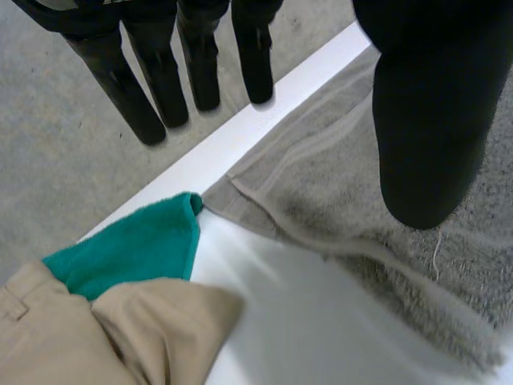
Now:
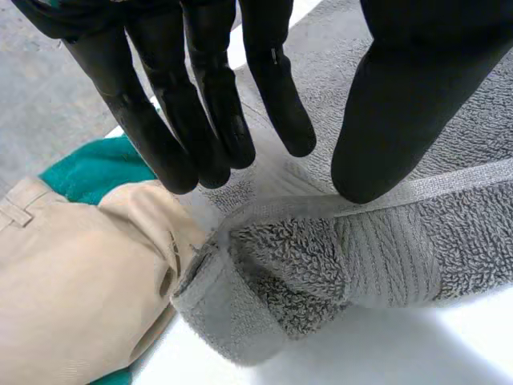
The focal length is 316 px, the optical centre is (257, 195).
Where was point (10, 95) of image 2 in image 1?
[29, 173]
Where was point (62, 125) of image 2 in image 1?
[76, 199]
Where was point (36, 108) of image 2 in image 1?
[52, 184]
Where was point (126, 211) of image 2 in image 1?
[117, 321]
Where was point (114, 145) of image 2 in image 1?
[119, 229]
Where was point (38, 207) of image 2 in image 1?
[34, 298]
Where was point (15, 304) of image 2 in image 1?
out of view
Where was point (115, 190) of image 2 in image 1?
[111, 290]
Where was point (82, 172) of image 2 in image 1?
[85, 257]
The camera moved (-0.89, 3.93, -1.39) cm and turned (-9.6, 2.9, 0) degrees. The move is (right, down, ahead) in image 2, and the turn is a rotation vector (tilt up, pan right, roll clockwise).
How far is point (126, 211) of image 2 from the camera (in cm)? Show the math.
Match in image 1: (117, 321)
Lens distortion: small
With the camera's turn undone = (117, 321) rotated by (9.6, -2.9, 0) degrees = (105, 265)
Parallax in y = 265 - 211 = 54 px
Pixels from centre = 265 - 195 = 70 px
Depth = (focal length × move down - pixels from centre × move ahead) / parallax = (316 × 3.93 - 70 × (-1.39)) / 54 = (1241.88 - (-97.3)) / 54 = 1339.18 / 54 = 24.8 cm
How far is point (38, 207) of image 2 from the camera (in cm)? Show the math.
Match in image 1: (34, 298)
Lens distortion: small
With the camera's turn undone = (34, 298) rotated by (9.6, -2.9, 0) degrees = (19, 245)
Parallax in y = 245 - 207 = 38 px
Pixels from centre = 245 - 195 = 50 px
Depth = (focal length × move down - pixels from centre × move ahead) / parallax = (316 × 3.93 - 50 × (-1.39)) / 38 = (1241.88 - (-69.5)) / 38 = 1311.38 / 38 = 34.5 cm
